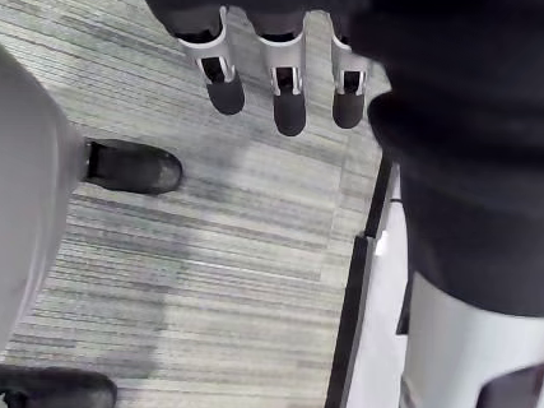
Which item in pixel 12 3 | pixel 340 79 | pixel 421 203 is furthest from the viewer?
pixel 12 3

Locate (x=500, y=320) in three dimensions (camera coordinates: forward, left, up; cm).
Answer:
(6.3, -3.9, -2.0)

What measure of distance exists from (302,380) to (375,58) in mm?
667

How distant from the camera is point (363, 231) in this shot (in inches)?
25.76

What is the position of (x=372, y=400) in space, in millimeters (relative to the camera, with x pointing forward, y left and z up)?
(623, -164, -316)

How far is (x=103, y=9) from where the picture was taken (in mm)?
538

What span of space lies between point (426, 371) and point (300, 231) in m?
0.551

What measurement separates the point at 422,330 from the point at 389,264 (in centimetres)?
59.1

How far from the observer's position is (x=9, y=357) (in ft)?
1.817

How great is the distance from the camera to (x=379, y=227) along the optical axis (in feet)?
2.165

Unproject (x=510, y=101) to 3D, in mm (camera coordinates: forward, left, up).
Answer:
(46, -31, 13)

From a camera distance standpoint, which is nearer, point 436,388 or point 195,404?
point 436,388

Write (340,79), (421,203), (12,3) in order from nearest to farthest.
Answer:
(421,203) → (340,79) → (12,3)

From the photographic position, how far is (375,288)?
0.663 m

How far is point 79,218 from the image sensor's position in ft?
1.828

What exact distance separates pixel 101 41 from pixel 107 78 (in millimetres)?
48

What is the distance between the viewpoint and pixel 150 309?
588 millimetres

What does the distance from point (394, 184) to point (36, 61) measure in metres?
0.546

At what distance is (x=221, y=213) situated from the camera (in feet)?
1.960

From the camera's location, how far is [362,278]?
2.167 ft

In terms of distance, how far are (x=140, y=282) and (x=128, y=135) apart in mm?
204

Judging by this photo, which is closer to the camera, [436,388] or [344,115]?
[436,388]

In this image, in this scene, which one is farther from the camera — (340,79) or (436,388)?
(340,79)
